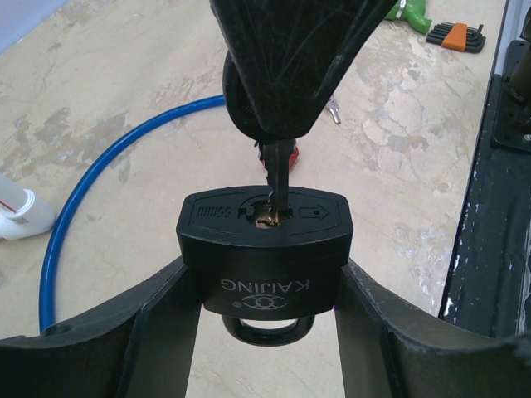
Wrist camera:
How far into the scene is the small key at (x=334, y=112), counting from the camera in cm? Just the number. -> 45.2
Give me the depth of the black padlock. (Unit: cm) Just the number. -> 11.1
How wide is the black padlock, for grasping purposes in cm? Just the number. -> 5.3
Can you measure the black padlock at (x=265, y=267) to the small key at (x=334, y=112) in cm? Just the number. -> 37.2
